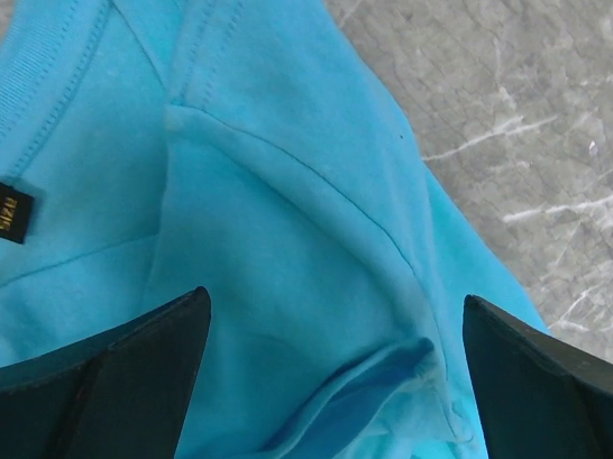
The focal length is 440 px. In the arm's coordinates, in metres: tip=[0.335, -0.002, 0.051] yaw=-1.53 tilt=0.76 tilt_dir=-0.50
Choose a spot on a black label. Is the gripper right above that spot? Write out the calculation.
Black label: at (12, 205)
Where the gripper would land: (315, 287)
Gap right in the picture: about -0.092 m
Gap up in the picture: about 0.035 m
Picture right, in the arm's axes = (cos(yaw), sin(yaw)) = (cos(-1.53), sin(-1.53)) = (0.041, -0.999)
Picture up, in the arm's axes = (-sin(yaw), cos(yaw)) = (0.999, 0.041)
Move = gap right * picture right + gap up * picture up = -0.092 * (0.041, -0.999) + 0.035 * (0.999, 0.041) = (0.031, 0.093) m
New position = tip + move = (0.335, -0.002) + (0.031, 0.093) = (0.366, 0.091) m
Length of the move = sqrt(0.031^2 + 0.093^2) = 0.098 m
Lined up (within 0.02 m)? 0.098 >= 0.02, so no
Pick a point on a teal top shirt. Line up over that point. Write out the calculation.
Teal top shirt: at (198, 132)
Where the gripper would land: (315, 287)
Gap right in the picture: about -0.037 m
Gap up in the picture: about 0.057 m
Picture right, in the arm's axes = (cos(yaw), sin(yaw)) = (cos(-1.53), sin(-1.53)) = (0.041, -0.999)
Picture up, in the arm's axes = (-sin(yaw), cos(yaw)) = (0.999, 0.041)
Move = gap right * picture right + gap up * picture up = -0.037 * (0.041, -0.999) + 0.057 * (0.999, 0.041) = (0.055, 0.039) m
New position = tip + move = (0.335, -0.002) + (0.055, 0.039) = (0.390, 0.037) m
Length of the move = sqrt(0.055^2 + 0.039^2) = 0.067 m
Lined up already (within 0.02 m)? 0.067 >= 0.02, so no
